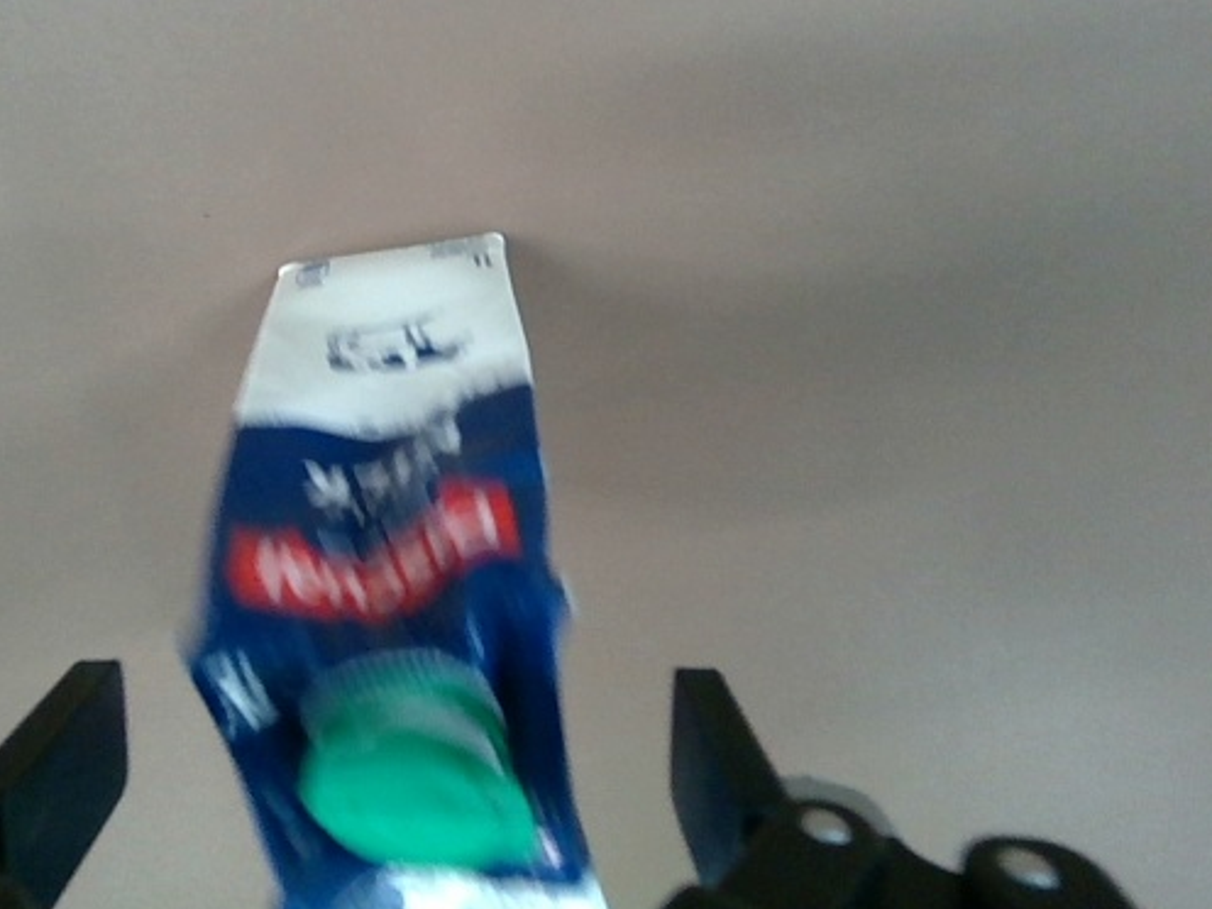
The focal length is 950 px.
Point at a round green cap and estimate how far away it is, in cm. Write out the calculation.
Pixel: (406, 778)
Edge pixels: (419, 651), (419, 863)
Size in pixels = 863 − 651 = 212 px
True size ≈ 3.3 cm
Depth = focal length × true size ÷ size in pixels = 950 × 3.3 ÷ 212 = 14.8 cm
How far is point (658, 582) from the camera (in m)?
0.37
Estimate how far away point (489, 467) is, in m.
0.18
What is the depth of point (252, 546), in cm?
17.1
